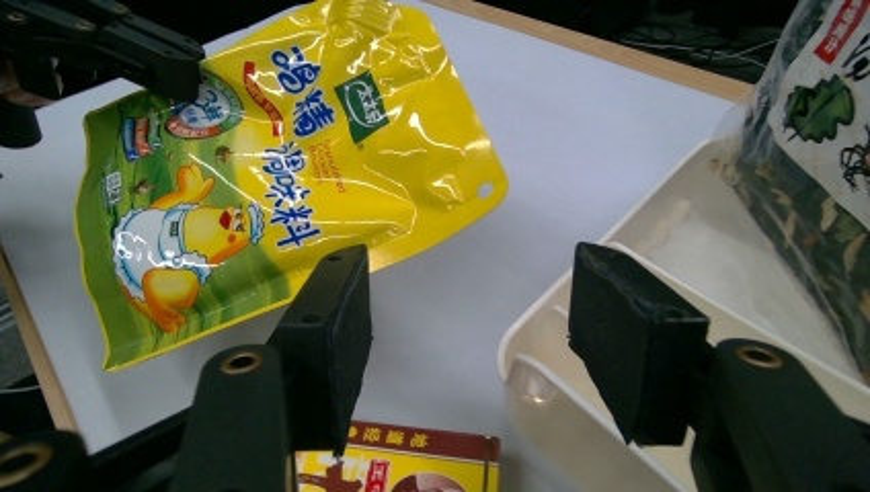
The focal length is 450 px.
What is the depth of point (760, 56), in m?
1.639
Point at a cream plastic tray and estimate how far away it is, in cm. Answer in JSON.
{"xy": [690, 232], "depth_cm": 28.6}
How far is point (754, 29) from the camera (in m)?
1.755
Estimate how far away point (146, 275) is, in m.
0.200
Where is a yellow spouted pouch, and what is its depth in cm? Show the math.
Position in the image: (325, 154)
Endpoints: (79, 239), (462, 90)
Span in pixels = √((462 - 79)² + (239 - 90)²) = 411 px
Actual span ≈ 20.5 cm
Depth = focal length × actual span / span in pixels = 450 × 20.5 / 411 = 22.4 cm
